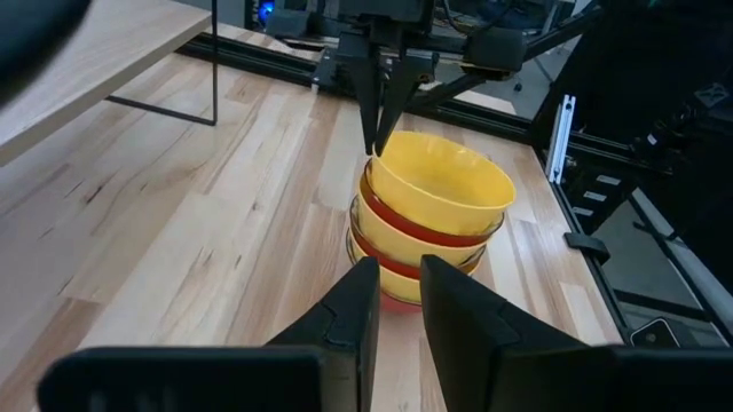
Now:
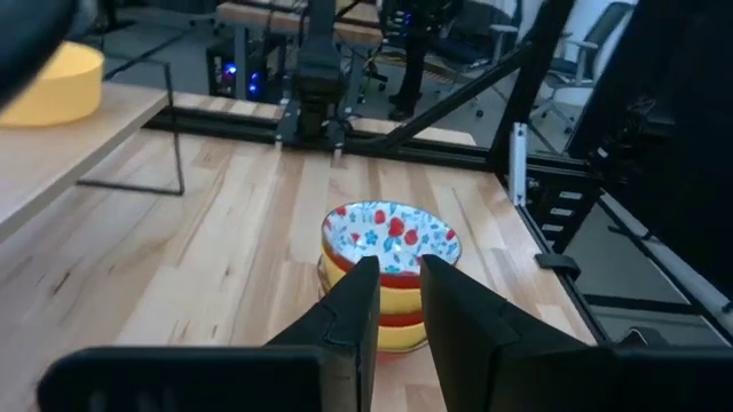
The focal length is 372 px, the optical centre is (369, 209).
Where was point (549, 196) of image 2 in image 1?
[584, 178]
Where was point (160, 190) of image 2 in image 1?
[194, 118]
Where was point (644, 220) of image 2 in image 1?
[672, 220]
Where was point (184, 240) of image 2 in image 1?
[215, 170]
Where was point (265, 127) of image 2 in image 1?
[302, 68]
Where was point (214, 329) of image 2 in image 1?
[238, 260]
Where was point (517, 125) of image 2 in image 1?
[566, 97]
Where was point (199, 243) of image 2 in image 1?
[229, 174]
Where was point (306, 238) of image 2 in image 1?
[335, 184]
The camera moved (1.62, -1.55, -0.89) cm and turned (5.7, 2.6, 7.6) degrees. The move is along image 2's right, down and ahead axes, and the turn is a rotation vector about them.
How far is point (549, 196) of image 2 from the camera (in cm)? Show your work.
Match in image 1: (584, 178)
Lens distortion: small
Corrected for the turn = (584, 178) rotated by (-5.7, -2.6, -7.6) degrees = (557, 189)
Shift in x = 557 - 549 = 8 px, too small to triangulate
Estimated depth ≈ 75.0 cm
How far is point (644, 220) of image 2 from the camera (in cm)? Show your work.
Match in image 1: (672, 220)
Lens distortion: small
Corrected for the turn = (672, 220) rotated by (-5.7, -2.6, -7.6) degrees = (647, 218)
Shift in x = 647 - 644 = 3 px, too small to triangulate
Estimated depth ≈ 229.2 cm
